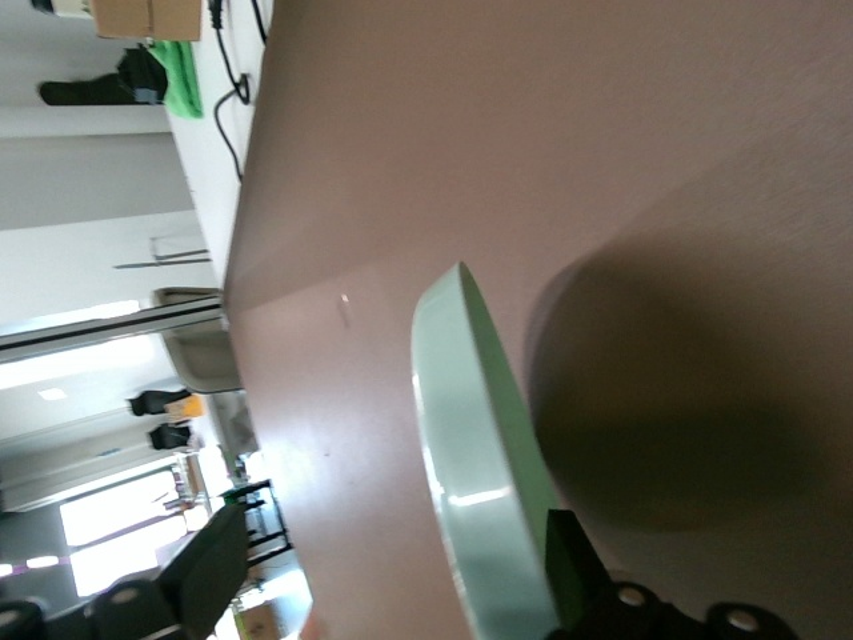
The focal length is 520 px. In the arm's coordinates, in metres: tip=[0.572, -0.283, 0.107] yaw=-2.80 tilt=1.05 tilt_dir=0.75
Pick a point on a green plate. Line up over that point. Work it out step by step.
Green plate: at (473, 467)
Going straight down, the gripper lands at: (633, 407)
Error right in the image ≈ 0.013 m, ignoring height (the point only appears left of the landing spot because of the viewpoint)
Error up in the image ≈ 0.021 m, ignoring height (the point only appears below the landing spot because of the viewpoint)
Image right, in the arm's axes = (cos(yaw), sin(yaw)) = (cos(-2.80), sin(-2.80)) = (-0.942, -0.335)
Image up, in the arm's axes = (-sin(yaw), cos(yaw)) = (0.335, -0.942)
Move = error right × image right + error up × image up = 0.013 × (-0.942, -0.335) + 0.021 × (0.335, -0.942) = (-0.005, -0.024) m
New position = tip + move = (0.572, -0.283) + (-0.005, -0.024) = (0.567, -0.307) m
Length of the move = √((-0.005)² + (-0.024)²) = 0.025 m
Already lined up (within 0.02 m)? 0.025 ≥ 0.02, so no
